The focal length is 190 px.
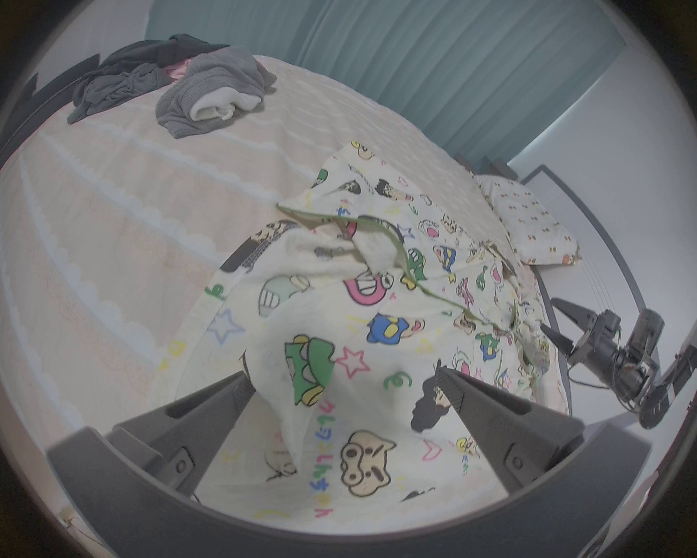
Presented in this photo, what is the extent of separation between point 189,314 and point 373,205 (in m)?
0.203

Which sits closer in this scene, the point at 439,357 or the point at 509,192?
the point at 439,357

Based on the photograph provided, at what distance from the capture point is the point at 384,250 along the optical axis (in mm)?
154

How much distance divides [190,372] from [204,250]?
0.084 metres

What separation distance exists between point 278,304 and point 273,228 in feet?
0.224

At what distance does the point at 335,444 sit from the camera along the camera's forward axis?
9.6 centimetres

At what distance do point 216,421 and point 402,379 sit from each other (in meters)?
0.129

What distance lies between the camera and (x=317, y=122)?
301 millimetres

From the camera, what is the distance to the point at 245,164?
170mm

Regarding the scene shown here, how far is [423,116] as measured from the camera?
1.012 m

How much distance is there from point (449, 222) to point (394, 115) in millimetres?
825

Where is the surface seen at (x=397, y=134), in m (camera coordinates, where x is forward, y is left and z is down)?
(0.553, -0.176, -0.513)

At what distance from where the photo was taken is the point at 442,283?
20.2 centimetres

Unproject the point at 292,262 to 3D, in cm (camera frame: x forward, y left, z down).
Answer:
(13.7, 4.1, -1.3)

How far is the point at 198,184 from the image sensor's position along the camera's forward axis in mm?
136

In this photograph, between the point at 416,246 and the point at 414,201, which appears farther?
the point at 414,201

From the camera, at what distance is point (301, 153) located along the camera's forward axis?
220 mm

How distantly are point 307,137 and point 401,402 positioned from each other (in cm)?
35.9

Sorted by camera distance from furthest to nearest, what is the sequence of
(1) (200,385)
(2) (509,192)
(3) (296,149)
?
(2) (509,192)
(3) (296,149)
(1) (200,385)

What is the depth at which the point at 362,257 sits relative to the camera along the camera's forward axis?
151 millimetres

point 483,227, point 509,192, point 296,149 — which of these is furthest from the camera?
point 509,192

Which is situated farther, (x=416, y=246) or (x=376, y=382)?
(x=416, y=246)

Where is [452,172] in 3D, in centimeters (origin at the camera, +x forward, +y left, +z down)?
(66.9, -44.4, -45.3)
